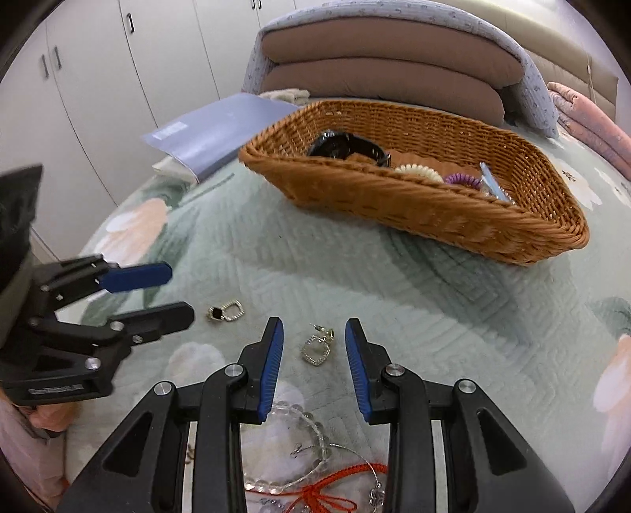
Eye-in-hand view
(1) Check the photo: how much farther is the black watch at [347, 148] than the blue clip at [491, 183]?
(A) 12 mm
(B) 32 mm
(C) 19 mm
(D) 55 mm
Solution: D
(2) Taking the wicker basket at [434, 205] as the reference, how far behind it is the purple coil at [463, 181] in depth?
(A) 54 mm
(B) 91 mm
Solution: A
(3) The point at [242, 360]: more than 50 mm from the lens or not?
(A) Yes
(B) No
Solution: A
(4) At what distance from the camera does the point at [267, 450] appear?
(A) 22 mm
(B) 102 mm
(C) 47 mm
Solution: B
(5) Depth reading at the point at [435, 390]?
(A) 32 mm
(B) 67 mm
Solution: B
